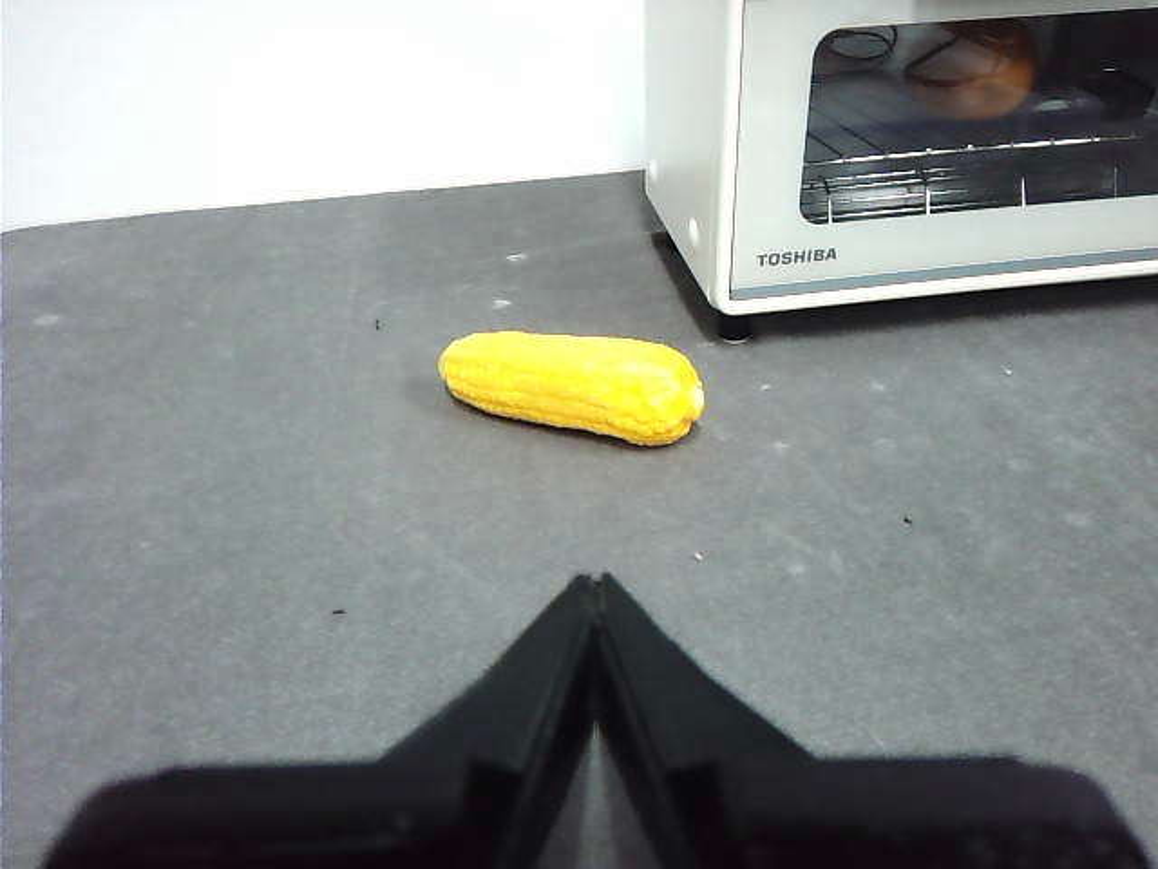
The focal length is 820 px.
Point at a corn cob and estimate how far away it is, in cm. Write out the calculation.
Pixel: (570, 386)
Endpoints: (564, 427), (579, 338)
Size in pixels = √((579 − 564)² + (427 − 338)²) = 90 px
True size ≈ 4.1 cm
Depth = focal length × true size / size in pixels = 820 × 4.1 / 90 = 37.4 cm
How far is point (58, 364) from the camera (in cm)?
46.5
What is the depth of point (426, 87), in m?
0.679
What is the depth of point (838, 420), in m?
0.381
